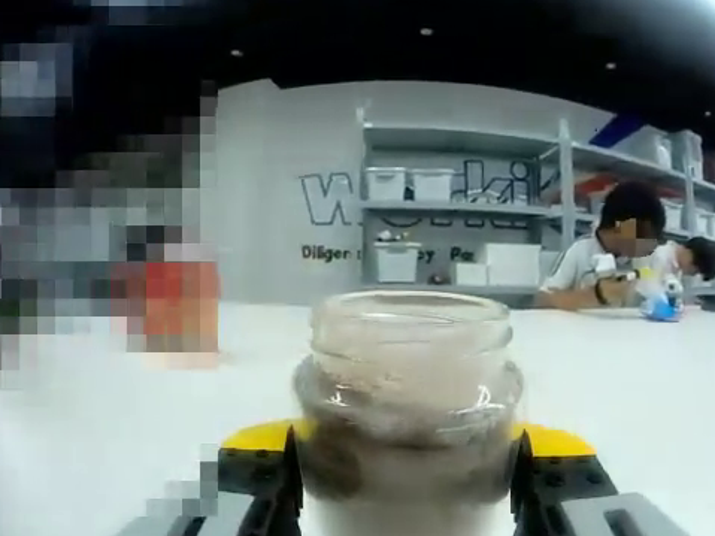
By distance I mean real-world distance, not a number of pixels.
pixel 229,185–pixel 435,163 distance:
6.1 ft
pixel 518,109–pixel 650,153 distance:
4.5 ft
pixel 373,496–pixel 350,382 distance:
0.1 ft
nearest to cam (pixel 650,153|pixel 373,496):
pixel 373,496
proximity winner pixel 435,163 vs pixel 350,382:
pixel 350,382
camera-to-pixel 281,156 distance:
9.1 ft
